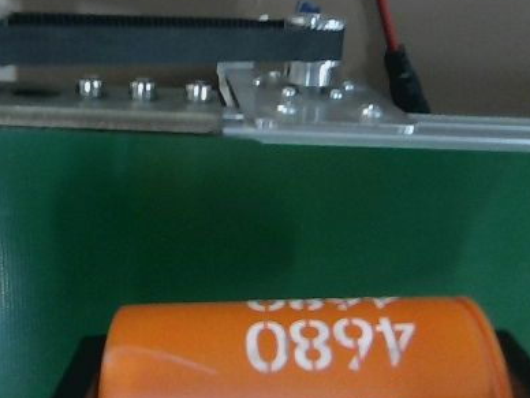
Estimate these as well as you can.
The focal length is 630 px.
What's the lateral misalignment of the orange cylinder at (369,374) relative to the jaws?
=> Approximately 0.012 m right.
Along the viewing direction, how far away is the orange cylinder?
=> I'd estimate 0.117 m.
